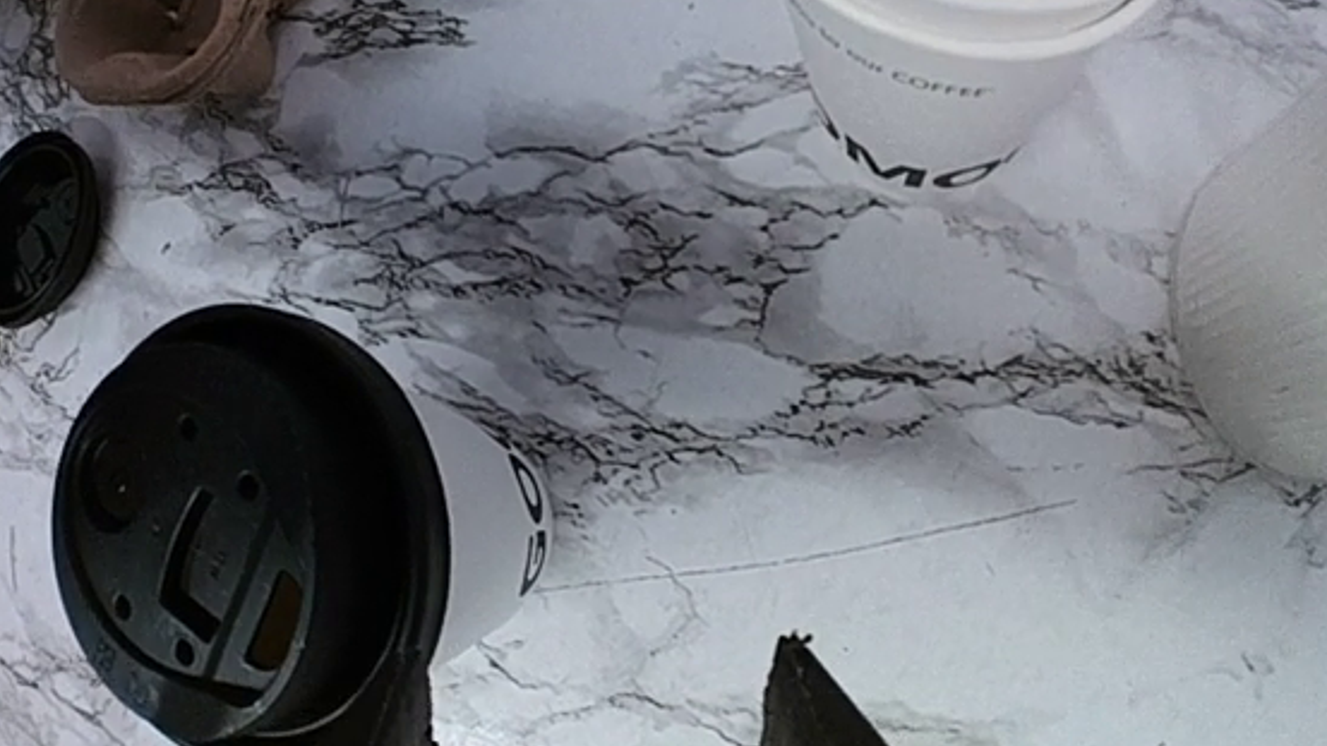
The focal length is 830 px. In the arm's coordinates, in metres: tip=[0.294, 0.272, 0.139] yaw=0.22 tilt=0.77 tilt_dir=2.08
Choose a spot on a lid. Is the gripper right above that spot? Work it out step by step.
Lid: at (253, 509)
Spot straight below the gripper: (720, 586)
Gap right in the image ~ -0.060 m
Gap up in the image ~ 0.023 m
Image right, in the arm's axes = (cos(yaw), sin(yaw)) = (cos(0.22), sin(0.22)) = (0.976, 0.218)
Image up, in the arm's axes = (-sin(yaw), cos(yaw)) = (-0.218, 0.976)
Move = gap right * image right + gap up * image up = -0.060 * (0.976, 0.218) + 0.023 * (-0.218, 0.976) = (-0.064, 0.009) m
New position = tip + move = (0.294, 0.272) + (-0.064, 0.009) = (0.230, 0.281) m
Distance to move = sqrt((-0.064)**2 + 0.009**2) = 0.065 m
Lined up (within 0.02 m)? 0.065 >= 0.02, so no
